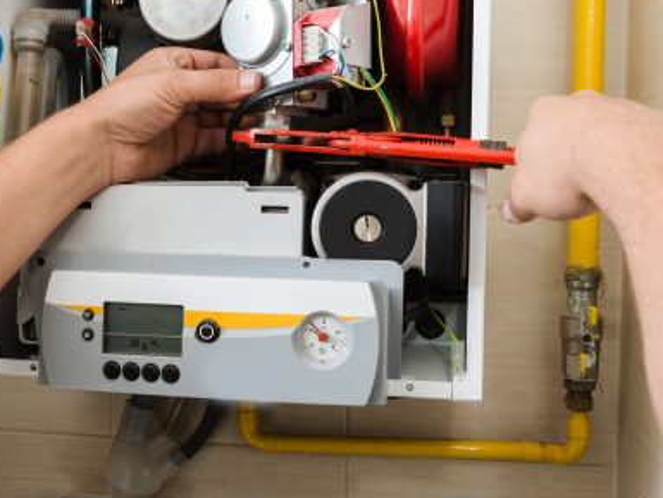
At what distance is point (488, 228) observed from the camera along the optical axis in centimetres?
131

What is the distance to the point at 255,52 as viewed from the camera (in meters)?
0.90

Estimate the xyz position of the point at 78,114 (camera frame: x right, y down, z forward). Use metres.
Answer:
(-0.30, -0.16, 0.87)

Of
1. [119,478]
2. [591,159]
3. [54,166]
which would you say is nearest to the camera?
[591,159]

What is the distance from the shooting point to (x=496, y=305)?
4.32 ft

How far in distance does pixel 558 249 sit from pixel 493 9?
0.42 metres

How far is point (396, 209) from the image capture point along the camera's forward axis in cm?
87

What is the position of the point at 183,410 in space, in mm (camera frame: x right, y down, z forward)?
(-256, 278, 1281)

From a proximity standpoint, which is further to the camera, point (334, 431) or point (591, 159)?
point (334, 431)

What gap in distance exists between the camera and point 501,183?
51.3 inches

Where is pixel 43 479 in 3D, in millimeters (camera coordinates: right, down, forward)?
(-549, 440, 1399)

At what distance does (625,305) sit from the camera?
4.28 feet

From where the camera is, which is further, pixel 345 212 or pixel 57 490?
pixel 57 490

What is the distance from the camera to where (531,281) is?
131cm

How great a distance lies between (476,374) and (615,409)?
55 centimetres

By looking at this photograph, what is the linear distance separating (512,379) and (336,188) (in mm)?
610

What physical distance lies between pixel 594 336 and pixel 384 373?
1.42ft

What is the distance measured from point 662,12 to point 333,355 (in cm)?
71

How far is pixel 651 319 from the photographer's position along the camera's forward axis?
57 centimetres

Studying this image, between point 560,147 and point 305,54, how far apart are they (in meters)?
0.32

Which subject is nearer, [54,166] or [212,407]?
[54,166]

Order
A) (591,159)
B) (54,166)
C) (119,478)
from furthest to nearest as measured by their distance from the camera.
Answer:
(119,478)
(54,166)
(591,159)

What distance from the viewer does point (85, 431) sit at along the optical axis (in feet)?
4.55
